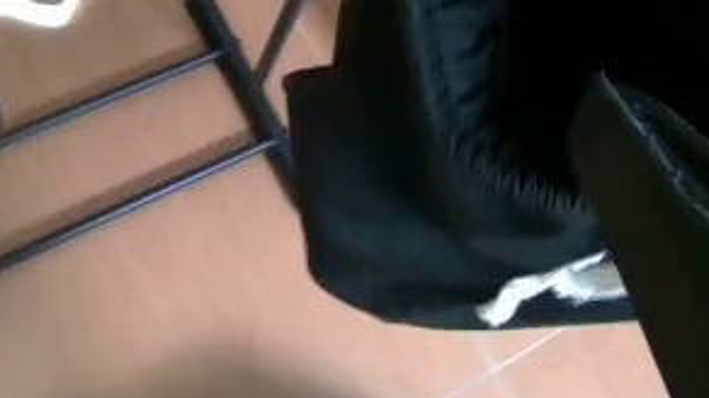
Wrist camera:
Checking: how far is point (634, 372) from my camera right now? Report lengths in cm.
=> 128.6 centimetres
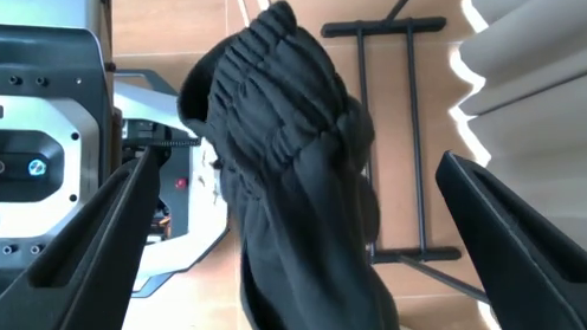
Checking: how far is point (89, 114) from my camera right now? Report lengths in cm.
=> 38.9 centimetres
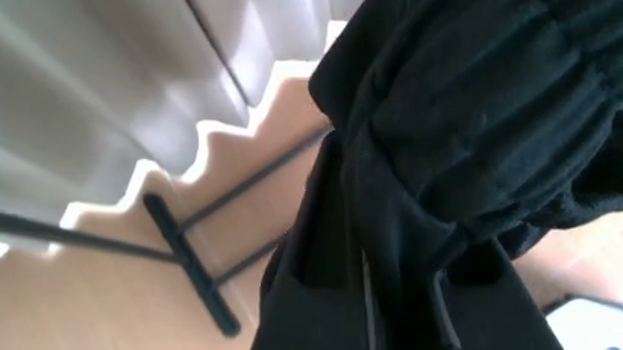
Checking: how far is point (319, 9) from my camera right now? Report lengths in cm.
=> 117.3 centimetres
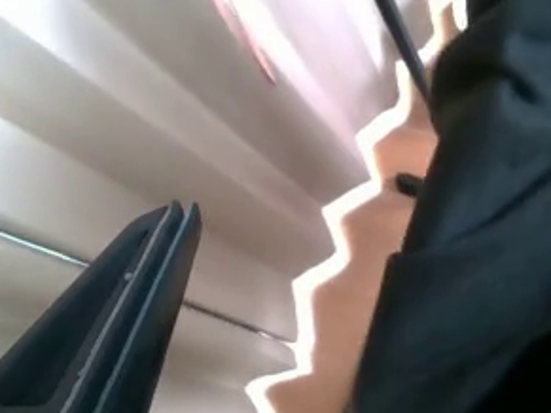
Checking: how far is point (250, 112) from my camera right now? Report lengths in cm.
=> 112.9 centimetres
